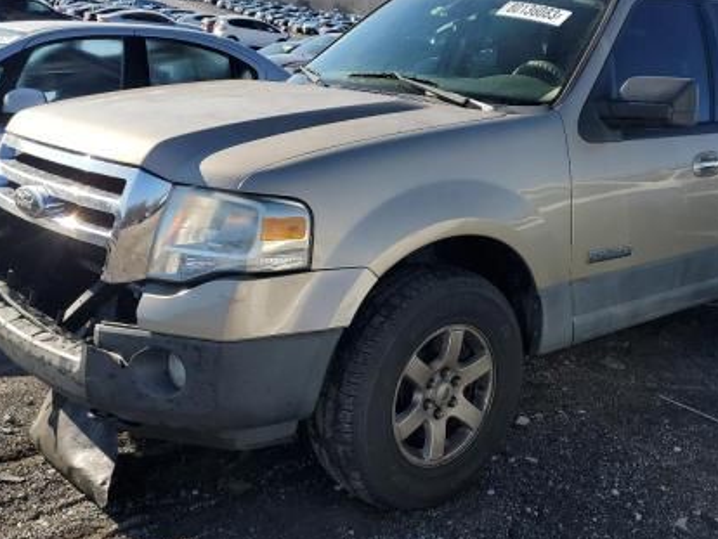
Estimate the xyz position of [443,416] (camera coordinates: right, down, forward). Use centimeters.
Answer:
(31, 54, 316)

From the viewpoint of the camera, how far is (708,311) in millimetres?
5985

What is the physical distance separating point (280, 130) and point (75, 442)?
143 cm

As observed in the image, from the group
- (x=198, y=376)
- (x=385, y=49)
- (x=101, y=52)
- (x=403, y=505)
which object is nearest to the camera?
(x=198, y=376)

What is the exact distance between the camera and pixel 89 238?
2.91m

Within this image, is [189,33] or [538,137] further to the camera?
[189,33]

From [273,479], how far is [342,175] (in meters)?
1.36

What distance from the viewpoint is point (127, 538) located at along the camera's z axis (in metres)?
3.06

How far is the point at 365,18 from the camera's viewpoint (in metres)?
4.77

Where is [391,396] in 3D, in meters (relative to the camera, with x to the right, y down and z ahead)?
(0.11, 0.43, 2.96)

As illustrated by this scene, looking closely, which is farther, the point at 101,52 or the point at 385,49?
the point at 101,52

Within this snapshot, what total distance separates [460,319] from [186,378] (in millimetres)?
993

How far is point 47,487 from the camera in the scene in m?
3.37

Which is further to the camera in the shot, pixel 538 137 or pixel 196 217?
pixel 538 137

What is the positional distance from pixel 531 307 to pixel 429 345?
58 centimetres

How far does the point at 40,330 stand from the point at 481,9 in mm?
2430

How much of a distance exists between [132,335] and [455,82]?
184 centimetres

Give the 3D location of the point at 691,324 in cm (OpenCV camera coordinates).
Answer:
(225, 38, 574)

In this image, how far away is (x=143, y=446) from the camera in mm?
3627

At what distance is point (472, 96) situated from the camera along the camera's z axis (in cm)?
359

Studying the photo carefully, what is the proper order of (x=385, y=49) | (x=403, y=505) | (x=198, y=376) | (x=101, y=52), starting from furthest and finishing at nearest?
(x=101, y=52)
(x=385, y=49)
(x=403, y=505)
(x=198, y=376)

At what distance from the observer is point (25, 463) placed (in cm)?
354

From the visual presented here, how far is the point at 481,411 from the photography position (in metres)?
3.27
